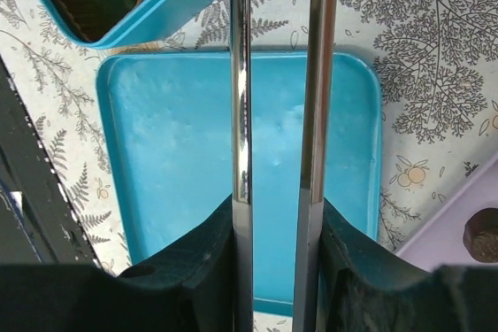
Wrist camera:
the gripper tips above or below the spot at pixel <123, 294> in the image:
above
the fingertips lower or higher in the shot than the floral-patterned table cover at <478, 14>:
lower
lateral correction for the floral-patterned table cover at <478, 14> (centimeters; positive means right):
9.9
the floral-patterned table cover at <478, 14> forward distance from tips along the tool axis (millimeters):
91
